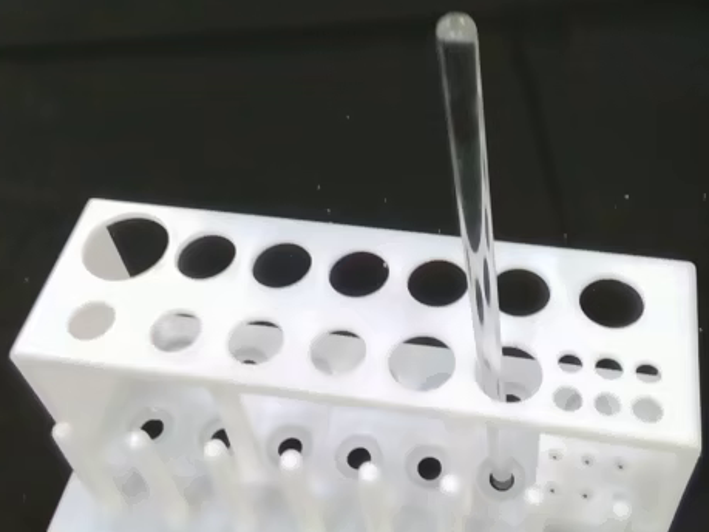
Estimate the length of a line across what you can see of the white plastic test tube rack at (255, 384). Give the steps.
Real span ≈ 22.6 cm
Edge pixels: (17, 366), (701, 438)
Apparent span = √((701 - 17)² + (438 - 366)²) = 688 px
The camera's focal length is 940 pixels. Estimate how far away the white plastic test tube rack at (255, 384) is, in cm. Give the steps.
Distance from the camera = focal length × real span / apparent span = 940 × 22.6 / 688 = 30.9 cm
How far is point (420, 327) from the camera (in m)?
0.319
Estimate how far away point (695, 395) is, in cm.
29.8
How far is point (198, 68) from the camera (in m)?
0.541
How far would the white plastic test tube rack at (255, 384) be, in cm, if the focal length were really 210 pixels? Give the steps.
Distance from the camera = focal length × real span / apparent span = 210 × 22.6 / 688 = 6.9 cm
